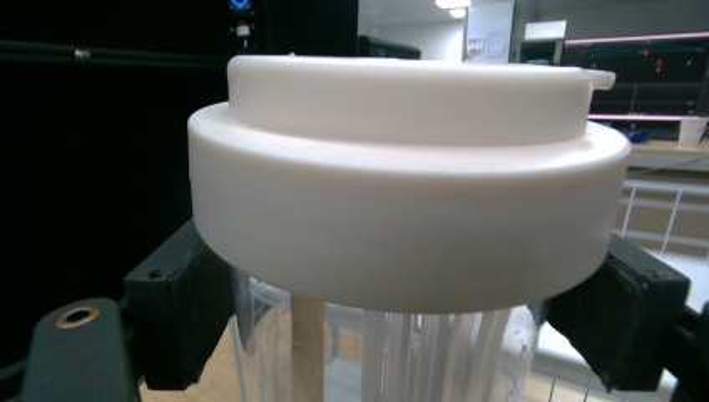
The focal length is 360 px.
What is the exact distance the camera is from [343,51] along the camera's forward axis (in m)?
1.312

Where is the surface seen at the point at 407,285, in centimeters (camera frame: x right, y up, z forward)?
(0.7, -1.2, 5.0)

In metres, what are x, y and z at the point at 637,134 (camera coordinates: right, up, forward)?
(1.075, 0.249, 1.365)

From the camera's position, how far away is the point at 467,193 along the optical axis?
0.047 m

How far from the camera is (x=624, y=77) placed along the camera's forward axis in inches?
60.23

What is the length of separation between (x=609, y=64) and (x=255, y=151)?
1.947m

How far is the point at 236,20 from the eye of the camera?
1.251 m

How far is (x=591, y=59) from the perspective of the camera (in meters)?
1.573

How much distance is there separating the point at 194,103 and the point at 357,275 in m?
1.297

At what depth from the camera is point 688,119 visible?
1.286 metres

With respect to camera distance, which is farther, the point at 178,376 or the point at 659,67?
the point at 659,67

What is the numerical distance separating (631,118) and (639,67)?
8.00 inches

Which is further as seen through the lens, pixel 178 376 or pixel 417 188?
pixel 178 376

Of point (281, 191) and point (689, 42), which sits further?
point (689, 42)

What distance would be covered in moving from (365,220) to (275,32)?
1.420 m

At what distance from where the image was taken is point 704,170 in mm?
1184

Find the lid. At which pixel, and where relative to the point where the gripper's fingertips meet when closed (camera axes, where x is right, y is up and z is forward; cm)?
[410,208], offset (-0.2, 0.6, -6.5)

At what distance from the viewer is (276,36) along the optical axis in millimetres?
1312
